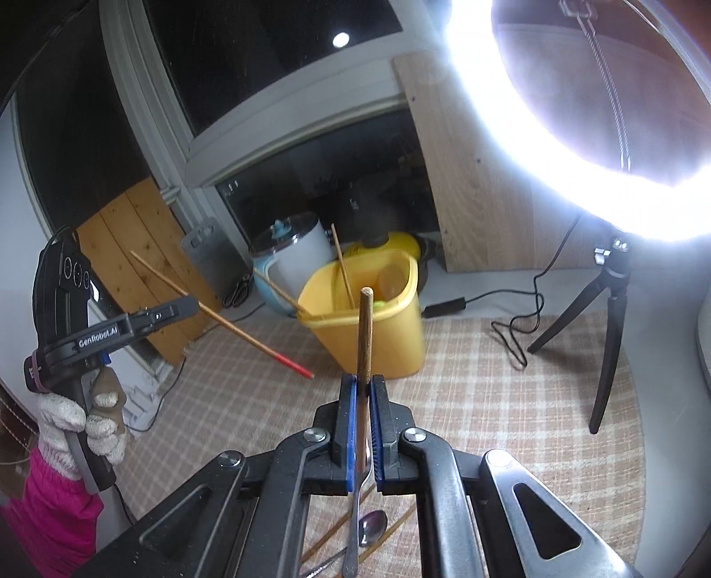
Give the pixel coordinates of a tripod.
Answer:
(609, 329)

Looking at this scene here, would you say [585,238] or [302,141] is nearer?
[585,238]

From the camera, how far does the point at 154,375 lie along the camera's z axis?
55.5 centimetres

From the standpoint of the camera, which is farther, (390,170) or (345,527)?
(390,170)

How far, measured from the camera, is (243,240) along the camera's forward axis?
78.6 centimetres

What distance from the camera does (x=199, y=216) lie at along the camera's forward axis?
0.678m

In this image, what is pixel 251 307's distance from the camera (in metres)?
0.665

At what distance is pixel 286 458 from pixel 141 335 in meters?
0.173

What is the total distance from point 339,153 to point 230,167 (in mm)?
284

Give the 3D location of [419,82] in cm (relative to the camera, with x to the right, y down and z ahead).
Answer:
(9.6, -35.3, 31.4)

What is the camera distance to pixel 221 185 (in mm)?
674

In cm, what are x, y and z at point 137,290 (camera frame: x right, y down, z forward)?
(-53.2, -4.3, 50.2)

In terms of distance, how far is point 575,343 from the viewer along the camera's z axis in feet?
0.933

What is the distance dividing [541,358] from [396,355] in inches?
7.70

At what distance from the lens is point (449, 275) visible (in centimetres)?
50.1

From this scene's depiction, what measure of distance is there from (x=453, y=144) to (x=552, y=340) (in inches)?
12.90

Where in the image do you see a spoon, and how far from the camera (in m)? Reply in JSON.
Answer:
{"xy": [371, 527], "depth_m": 0.216}

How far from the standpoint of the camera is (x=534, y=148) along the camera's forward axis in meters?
0.306

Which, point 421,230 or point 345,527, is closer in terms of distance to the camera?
point 345,527
